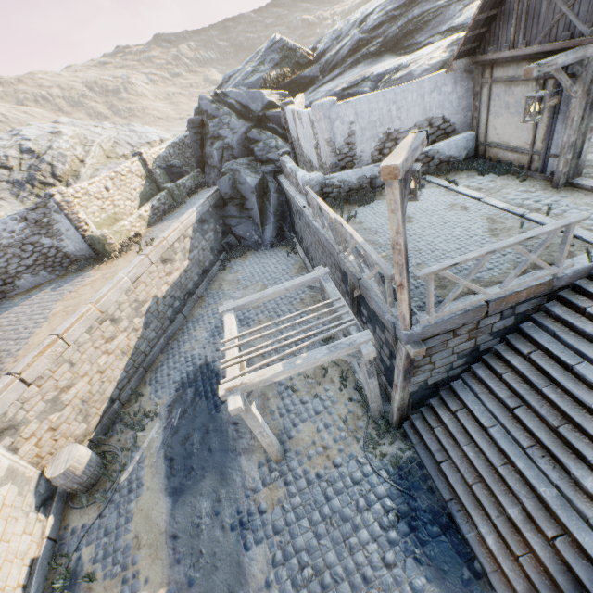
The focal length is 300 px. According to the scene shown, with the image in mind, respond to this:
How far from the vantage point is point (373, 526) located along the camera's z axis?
6016mm

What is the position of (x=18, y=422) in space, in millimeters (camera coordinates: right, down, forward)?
(-7358, 3318, 7836)

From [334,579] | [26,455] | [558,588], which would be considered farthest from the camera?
[26,455]

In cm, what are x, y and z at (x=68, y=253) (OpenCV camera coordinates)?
(-1034, -195, 1342)

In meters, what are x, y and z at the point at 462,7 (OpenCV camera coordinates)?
(9.68, -16.81, 17.27)

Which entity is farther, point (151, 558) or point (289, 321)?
point (289, 321)

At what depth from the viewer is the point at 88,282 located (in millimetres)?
12000

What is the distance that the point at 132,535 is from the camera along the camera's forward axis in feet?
23.6

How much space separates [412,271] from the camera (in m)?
6.75

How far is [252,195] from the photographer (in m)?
16.8

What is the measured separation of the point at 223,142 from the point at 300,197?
313 inches

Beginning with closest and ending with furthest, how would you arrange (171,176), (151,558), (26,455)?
(151,558) < (26,455) < (171,176)

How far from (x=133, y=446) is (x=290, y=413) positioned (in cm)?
497

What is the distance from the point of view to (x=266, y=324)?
705 cm

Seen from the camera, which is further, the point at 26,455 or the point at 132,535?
the point at 26,455

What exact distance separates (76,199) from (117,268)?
3.98 metres

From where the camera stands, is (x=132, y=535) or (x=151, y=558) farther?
(x=132, y=535)

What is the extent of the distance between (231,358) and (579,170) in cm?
977

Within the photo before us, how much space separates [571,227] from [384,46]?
2083 cm

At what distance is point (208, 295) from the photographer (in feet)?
49.6

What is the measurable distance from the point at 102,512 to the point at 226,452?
11.5 ft

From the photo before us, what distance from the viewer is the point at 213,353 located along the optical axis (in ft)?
37.8

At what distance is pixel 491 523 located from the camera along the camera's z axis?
209 inches
